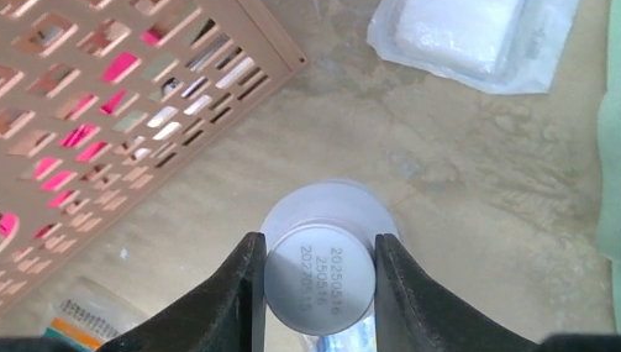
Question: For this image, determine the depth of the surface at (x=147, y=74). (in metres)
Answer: approx. 0.21 m

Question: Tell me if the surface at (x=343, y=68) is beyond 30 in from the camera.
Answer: no

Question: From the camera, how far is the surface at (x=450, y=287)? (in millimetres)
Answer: approx. 316 mm

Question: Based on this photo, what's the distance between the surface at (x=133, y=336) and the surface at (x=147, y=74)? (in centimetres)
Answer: approx. 15 cm

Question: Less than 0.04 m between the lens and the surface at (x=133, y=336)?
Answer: no

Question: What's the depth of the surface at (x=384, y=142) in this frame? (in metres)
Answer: approx. 0.32 m

